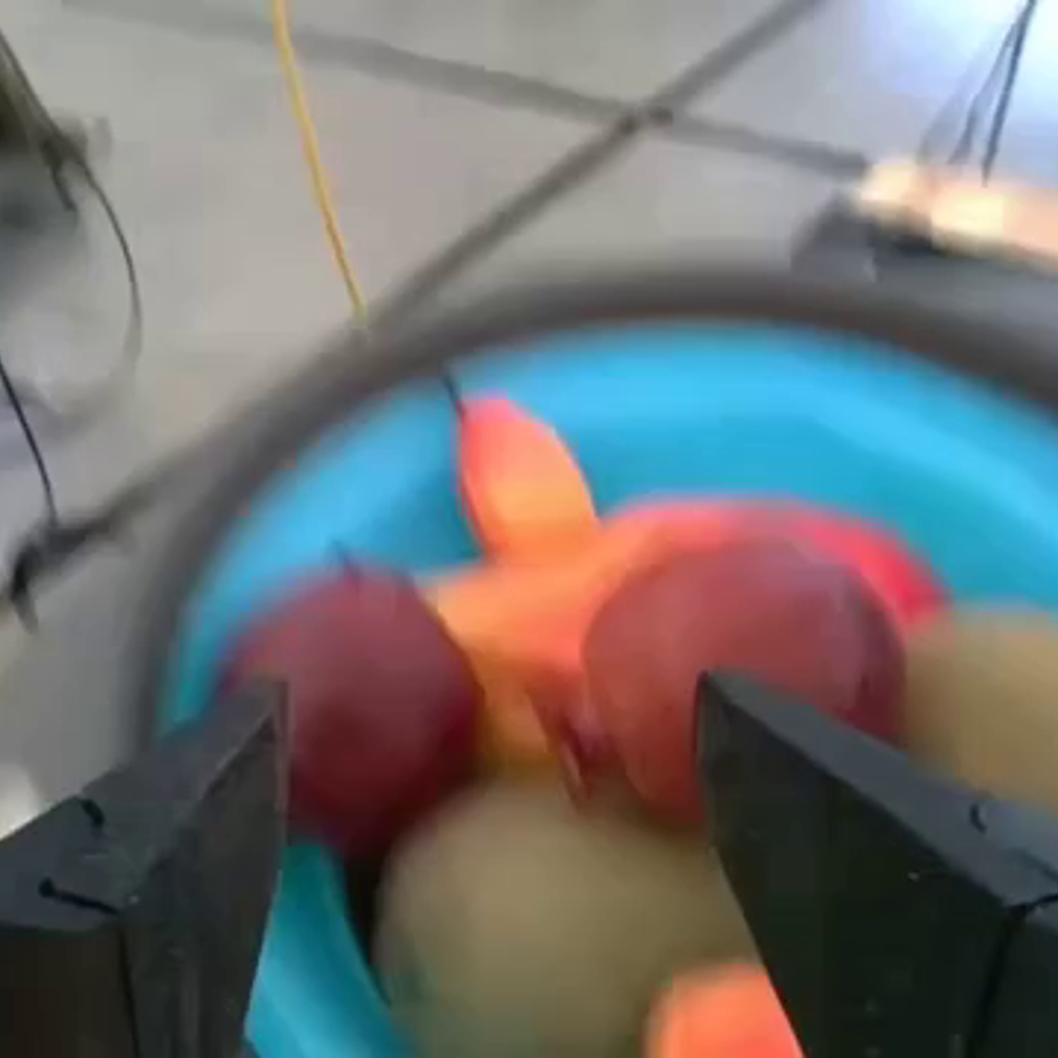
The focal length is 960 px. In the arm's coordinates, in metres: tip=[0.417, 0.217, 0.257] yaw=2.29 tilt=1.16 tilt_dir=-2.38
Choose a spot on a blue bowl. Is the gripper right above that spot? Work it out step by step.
Blue bowl: at (715, 407)
Going straight down, the gripper lands at: (499, 885)
Error right in the picture ≈ 0.059 m
Error up in the picture ≈ 0.114 m
Picture right, in the arm's axes = (cos(yaw), sin(yaw)) = (cos(2.29), sin(2.29)) = (-0.659, 0.752)
Picture up, in the arm's axes = (-sin(yaw), cos(yaw)) = (-0.752, -0.659)
Move = error right * picture right + error up * picture up = 0.059 * (-0.659, 0.752) + 0.114 * (-0.752, -0.659) = (-0.125, -0.031) m
Goal = tip + move = (0.417, 0.217) + (-0.125, -0.031) = (0.292, 0.186) m
Distance to move = sqrt((-0.125)^2 + (-0.031)^2) = 0.129 m
Lined up (within 0.02 m)? 0.129 >= 0.02, so no
